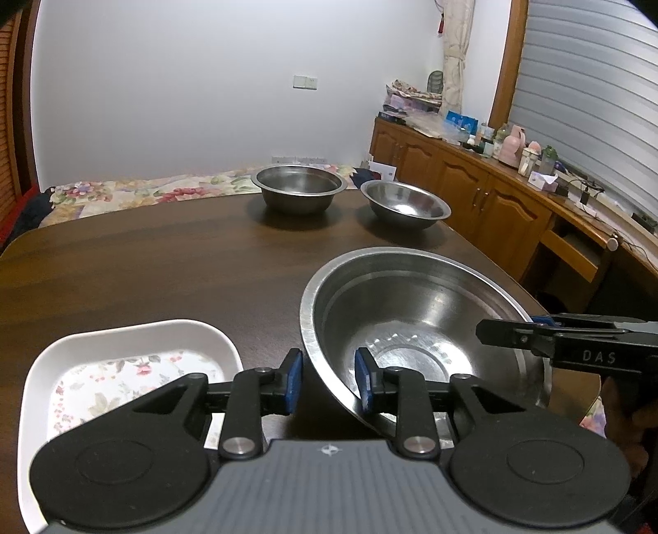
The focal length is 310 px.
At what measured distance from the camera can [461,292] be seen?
9.33 inches

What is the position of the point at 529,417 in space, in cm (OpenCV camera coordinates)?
(5.1, 3.4, 6.4)

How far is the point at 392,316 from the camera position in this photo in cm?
23.8

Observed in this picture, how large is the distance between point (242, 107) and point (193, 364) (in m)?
2.01

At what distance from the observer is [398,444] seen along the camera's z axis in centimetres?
6.2

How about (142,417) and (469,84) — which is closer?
(142,417)

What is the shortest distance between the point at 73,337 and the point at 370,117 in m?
2.36

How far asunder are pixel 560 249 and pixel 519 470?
52.38 inches

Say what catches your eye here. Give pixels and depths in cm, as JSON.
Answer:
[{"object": "large stainless-steel bowl", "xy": [415, 324], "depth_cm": 23.8}, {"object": "dark wooden table", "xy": [165, 267], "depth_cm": 27.5}]

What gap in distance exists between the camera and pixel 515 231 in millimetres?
1201

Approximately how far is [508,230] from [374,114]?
4.649 ft

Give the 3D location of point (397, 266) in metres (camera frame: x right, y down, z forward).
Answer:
(0.050, -0.018, 0.240)

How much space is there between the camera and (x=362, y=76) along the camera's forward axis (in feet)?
6.00

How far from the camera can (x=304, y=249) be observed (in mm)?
340

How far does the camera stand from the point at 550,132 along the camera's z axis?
1288 millimetres

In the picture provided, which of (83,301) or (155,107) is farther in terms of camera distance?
(155,107)

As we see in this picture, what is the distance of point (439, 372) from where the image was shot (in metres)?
0.21
